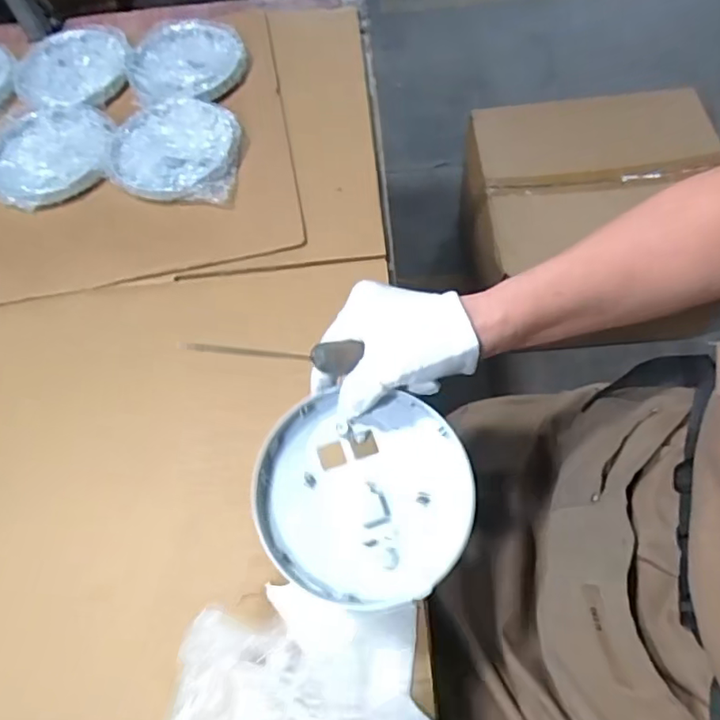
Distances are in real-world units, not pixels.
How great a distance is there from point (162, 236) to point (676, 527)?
1.744 ft

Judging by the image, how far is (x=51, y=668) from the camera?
0.423 m

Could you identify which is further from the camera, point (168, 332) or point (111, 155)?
point (111, 155)

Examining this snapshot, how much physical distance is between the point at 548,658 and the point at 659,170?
1.053m

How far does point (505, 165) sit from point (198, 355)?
1081 millimetres

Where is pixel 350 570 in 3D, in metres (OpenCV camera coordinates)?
(-0.006, 0.134, 0.356)

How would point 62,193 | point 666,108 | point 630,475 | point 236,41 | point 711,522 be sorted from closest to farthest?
point 711,522, point 630,475, point 62,193, point 236,41, point 666,108

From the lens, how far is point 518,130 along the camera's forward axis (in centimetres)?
130.8

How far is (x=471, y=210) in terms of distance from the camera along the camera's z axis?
57.17 inches

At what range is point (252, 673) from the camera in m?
0.347

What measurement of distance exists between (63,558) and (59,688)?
0.094 meters

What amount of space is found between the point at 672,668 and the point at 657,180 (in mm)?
1050

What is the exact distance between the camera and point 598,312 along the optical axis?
36.3 centimetres

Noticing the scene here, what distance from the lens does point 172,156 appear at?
63.7 centimetres

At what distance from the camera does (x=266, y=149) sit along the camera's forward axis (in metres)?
0.657

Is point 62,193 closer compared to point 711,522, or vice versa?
point 711,522

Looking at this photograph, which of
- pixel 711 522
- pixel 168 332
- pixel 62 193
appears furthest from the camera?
pixel 62 193

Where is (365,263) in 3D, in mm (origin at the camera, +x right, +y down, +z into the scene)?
(6, -98, 573)

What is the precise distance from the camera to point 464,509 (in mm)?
350

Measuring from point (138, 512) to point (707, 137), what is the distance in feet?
4.833

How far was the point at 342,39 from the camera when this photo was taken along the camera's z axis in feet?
2.589

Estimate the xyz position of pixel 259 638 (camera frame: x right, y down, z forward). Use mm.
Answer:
(-65, 180, 362)

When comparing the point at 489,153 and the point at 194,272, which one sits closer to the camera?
the point at 194,272
